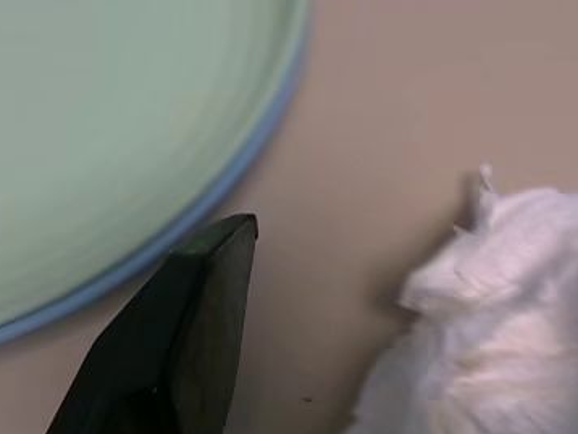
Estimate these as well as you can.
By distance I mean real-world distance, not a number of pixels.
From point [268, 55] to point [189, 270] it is 8.6 cm.
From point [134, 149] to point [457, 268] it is 8.5 cm.
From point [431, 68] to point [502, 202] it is 4.9 cm.
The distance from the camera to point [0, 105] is 17.3 cm.
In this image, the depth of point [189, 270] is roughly 9.9 cm.
